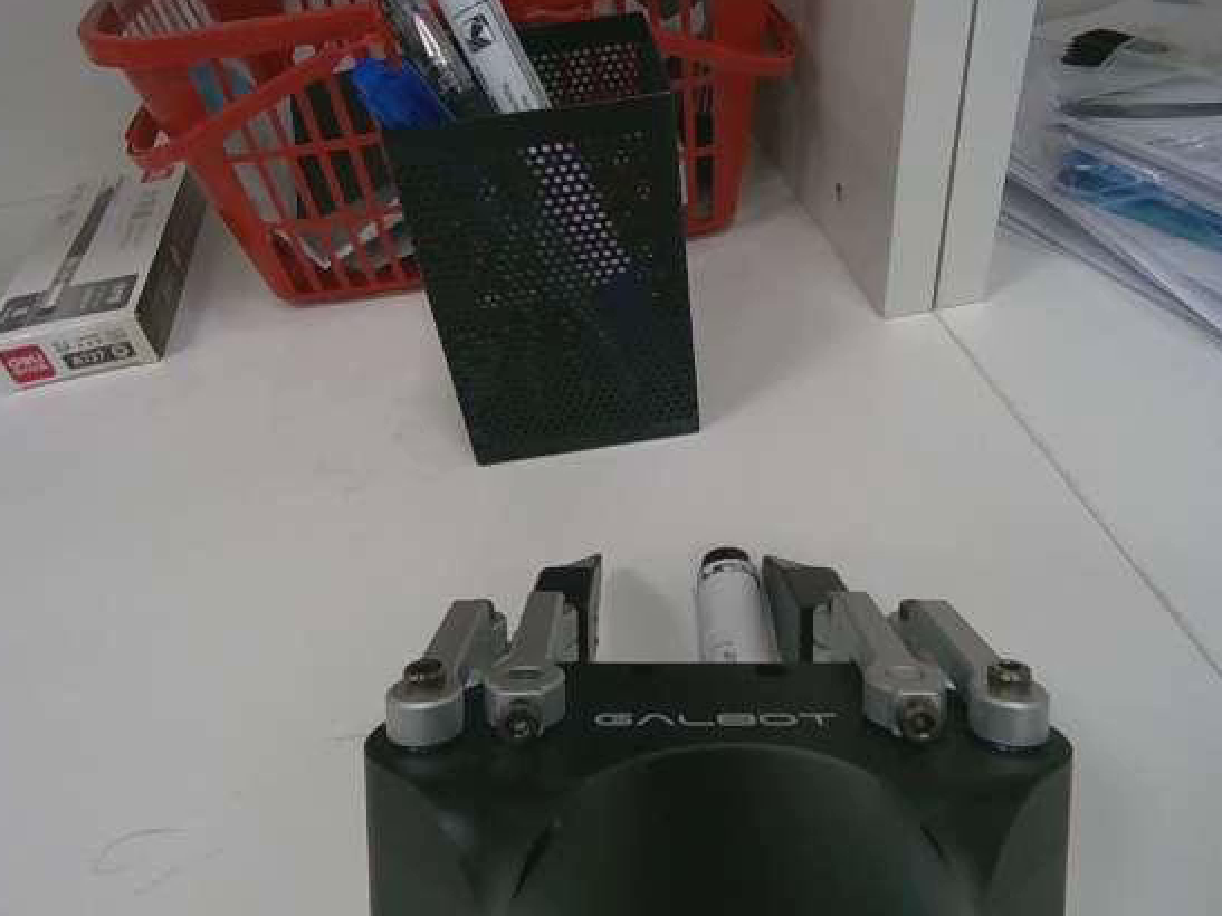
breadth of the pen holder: 0.069 m.
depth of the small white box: 0.334 m.
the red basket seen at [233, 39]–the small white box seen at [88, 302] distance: 0.132 m.
